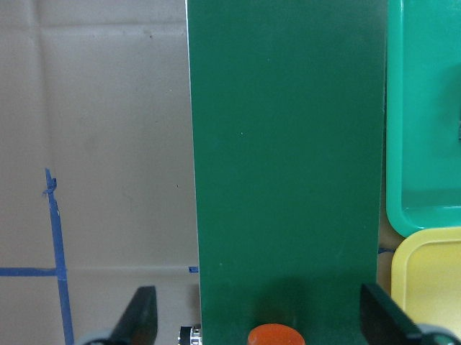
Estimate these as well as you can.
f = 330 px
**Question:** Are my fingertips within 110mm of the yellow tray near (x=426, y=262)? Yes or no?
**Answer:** No

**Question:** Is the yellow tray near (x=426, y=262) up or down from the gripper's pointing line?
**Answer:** Down

